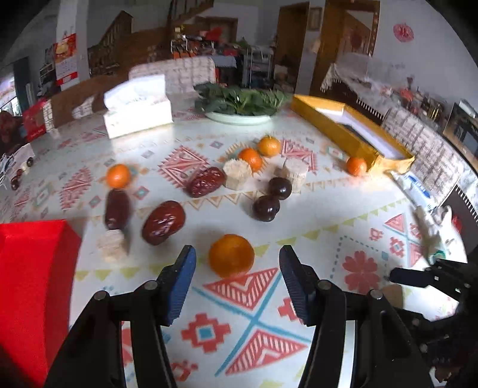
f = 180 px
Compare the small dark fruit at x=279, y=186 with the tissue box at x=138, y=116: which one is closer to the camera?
the small dark fruit
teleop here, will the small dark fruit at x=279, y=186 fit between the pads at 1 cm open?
no
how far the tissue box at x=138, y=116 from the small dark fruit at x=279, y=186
roughly 28.7 cm
